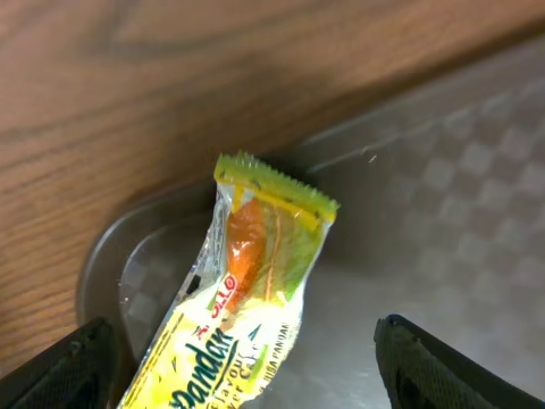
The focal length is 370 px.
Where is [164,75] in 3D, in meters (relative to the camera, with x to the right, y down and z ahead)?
(-0.056, -0.067, 0.187)

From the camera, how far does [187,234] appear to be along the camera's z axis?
0.570 ft

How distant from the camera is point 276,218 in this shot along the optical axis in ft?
0.463

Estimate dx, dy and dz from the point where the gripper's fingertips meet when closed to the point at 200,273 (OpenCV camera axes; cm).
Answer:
(-2.3, -0.4, 6.5)

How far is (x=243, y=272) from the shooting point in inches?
5.67

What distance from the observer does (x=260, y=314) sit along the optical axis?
0.143 m

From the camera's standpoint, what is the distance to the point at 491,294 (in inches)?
6.38

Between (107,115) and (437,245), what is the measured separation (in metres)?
0.172

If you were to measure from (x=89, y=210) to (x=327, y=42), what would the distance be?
14.5 centimetres

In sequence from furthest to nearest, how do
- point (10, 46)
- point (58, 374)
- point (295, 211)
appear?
point (10, 46) → point (295, 211) → point (58, 374)

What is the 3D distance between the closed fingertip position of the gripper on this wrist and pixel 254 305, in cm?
4.9

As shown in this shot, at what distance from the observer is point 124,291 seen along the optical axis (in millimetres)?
171

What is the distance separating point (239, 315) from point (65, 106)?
0.477 feet

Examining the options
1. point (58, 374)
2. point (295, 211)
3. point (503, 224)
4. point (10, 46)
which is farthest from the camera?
point (10, 46)

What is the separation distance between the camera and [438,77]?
175mm

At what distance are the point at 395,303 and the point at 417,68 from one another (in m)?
0.107

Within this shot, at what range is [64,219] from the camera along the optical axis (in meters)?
0.183

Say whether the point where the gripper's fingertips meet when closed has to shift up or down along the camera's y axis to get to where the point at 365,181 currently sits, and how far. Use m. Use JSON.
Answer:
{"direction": "up", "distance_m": 0.044}

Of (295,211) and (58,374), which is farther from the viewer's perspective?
(295,211)

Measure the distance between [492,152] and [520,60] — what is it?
4.3 centimetres

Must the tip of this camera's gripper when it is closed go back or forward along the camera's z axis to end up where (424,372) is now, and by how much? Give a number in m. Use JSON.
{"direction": "back", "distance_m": 0.023}

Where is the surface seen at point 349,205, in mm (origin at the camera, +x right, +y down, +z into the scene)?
(34, 0, 171)

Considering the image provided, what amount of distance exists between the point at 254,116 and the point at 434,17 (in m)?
0.095

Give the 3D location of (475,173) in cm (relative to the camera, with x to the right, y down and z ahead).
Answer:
(8.8, -1.4, 16.8)

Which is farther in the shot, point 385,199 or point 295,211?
point 385,199

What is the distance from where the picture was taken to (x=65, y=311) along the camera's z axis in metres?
0.177

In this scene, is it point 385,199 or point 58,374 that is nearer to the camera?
point 58,374
